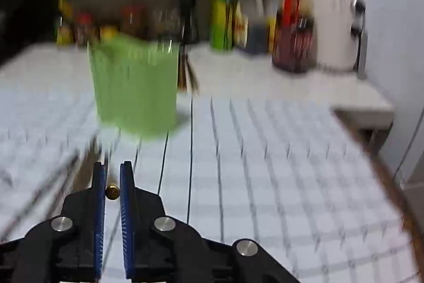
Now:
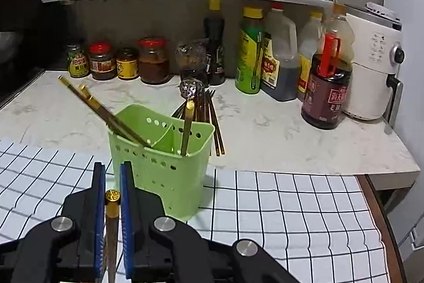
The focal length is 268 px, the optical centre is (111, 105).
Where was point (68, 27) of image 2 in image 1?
[55, 4]
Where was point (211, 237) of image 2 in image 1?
[191, 145]
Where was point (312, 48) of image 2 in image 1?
[276, 6]
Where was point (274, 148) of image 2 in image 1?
[246, 88]
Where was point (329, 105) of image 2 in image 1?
[295, 49]
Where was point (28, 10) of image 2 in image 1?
out of view
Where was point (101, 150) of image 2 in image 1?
[86, 93]
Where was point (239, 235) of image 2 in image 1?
[218, 144]
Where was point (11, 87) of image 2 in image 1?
[2, 58]
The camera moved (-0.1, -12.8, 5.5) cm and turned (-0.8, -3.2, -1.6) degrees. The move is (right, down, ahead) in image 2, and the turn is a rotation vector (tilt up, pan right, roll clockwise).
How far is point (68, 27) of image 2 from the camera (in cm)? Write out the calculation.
In image 1: (55, 4)
Lens distortion: too large to triangulate
Depth ≈ 87.2 cm
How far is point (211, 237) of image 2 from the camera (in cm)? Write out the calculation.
In image 1: (191, 145)
Lens distortion: too large to triangulate
Depth ≈ 32.9 cm
